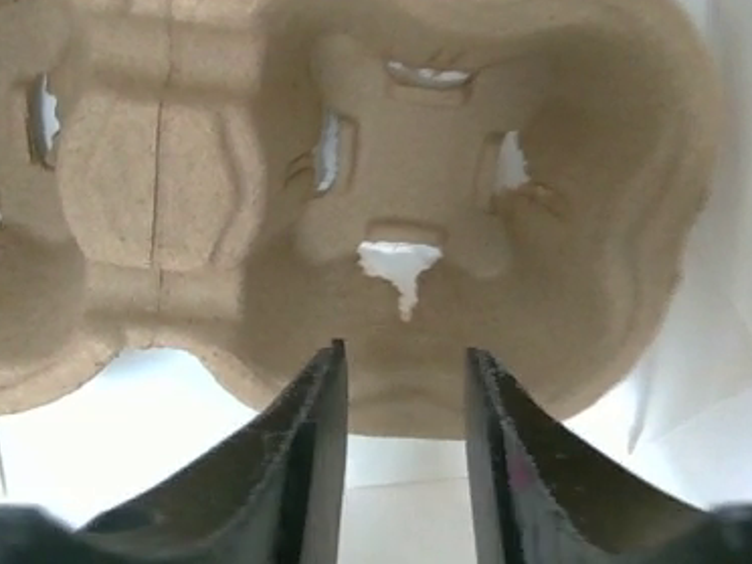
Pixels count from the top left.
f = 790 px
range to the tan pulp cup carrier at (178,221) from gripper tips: 2 inches
